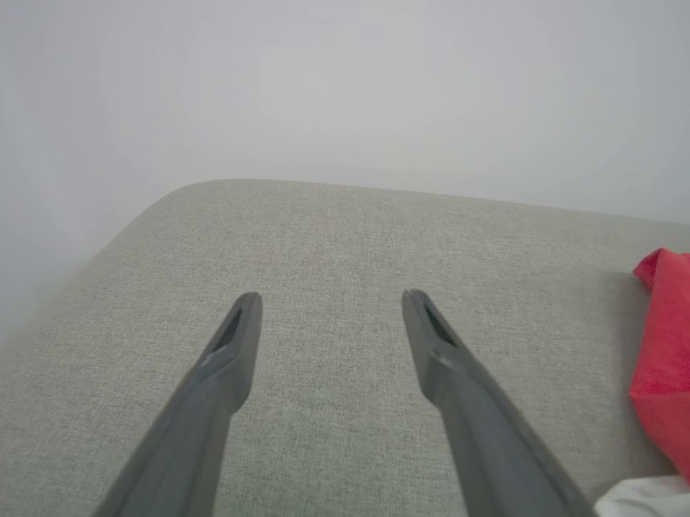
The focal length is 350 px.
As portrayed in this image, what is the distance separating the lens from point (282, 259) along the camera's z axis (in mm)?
302

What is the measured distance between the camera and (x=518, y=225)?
0.351m

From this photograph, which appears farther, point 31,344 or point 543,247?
point 543,247

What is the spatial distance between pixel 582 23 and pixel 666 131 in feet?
0.720

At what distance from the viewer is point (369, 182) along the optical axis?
599mm

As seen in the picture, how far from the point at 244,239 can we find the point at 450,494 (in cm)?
25.2

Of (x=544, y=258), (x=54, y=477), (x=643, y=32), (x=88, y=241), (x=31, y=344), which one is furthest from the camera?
(x=88, y=241)

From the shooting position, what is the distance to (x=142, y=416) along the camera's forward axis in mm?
195

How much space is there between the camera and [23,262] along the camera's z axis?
24.65 inches

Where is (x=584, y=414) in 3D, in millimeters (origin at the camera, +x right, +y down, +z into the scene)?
(134, 88, 201)

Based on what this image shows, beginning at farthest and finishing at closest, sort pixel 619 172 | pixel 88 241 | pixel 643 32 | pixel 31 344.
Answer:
1. pixel 88 241
2. pixel 619 172
3. pixel 643 32
4. pixel 31 344

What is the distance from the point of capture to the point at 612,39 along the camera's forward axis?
0.443 meters

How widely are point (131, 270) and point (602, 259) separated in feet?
1.322

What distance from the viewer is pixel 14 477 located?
0.169 m

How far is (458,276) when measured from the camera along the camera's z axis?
288mm

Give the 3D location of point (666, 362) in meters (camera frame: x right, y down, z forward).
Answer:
(0.189, 0.062, 0.208)

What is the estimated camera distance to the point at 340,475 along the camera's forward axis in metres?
0.178

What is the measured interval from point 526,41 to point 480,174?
19.3cm

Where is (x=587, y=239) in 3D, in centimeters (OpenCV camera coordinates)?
(22.5, -1.8, 33.1)

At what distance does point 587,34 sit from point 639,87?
11.5cm

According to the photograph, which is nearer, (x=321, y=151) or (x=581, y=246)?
(x=581, y=246)

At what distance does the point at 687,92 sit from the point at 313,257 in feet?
1.899

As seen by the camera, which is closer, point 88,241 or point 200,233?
point 200,233
